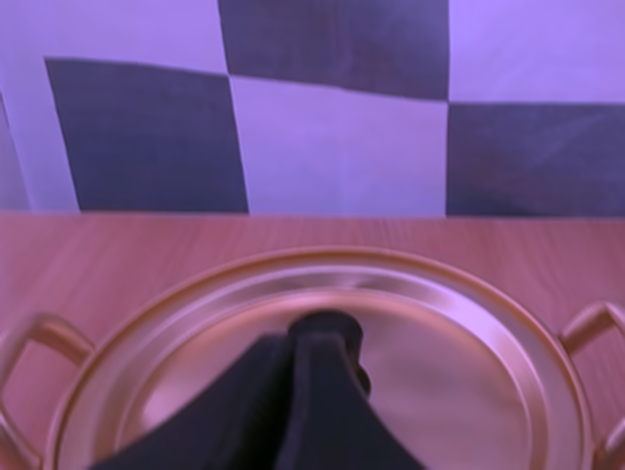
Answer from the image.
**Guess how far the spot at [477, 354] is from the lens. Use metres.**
I'd say 0.25 m.

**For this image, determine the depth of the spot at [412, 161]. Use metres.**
That's 0.46 m.

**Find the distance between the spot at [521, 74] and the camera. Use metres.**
Approximately 0.42 m.

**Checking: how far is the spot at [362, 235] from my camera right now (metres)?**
0.45 m.

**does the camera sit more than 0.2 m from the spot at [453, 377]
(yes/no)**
Yes

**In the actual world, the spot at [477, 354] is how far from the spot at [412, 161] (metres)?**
approx 0.23 m

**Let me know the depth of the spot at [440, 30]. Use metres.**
Looks like 0.42 m.

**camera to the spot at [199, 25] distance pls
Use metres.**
Approximately 0.46 m.

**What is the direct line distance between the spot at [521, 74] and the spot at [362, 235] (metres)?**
Just about 0.15 m.

